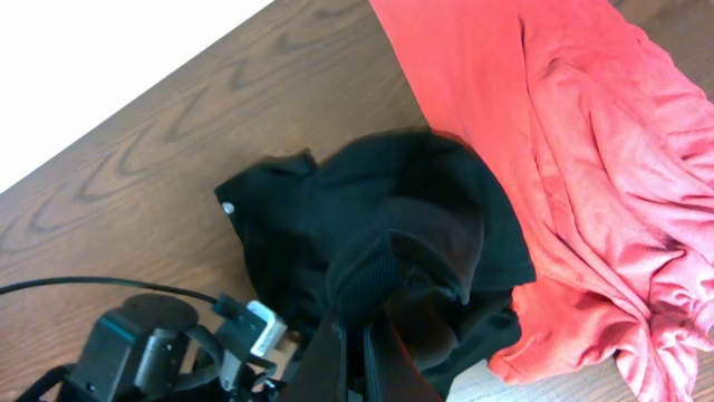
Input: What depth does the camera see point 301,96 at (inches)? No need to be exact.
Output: The camera sees point 301,96 at a depth of 21 inches.
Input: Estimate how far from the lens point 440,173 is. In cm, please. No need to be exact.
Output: From the viewpoint of this photo, point 440,173 is 42 centimeters away.
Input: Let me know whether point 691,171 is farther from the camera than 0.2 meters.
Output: Yes.
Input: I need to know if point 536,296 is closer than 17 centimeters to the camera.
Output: No.
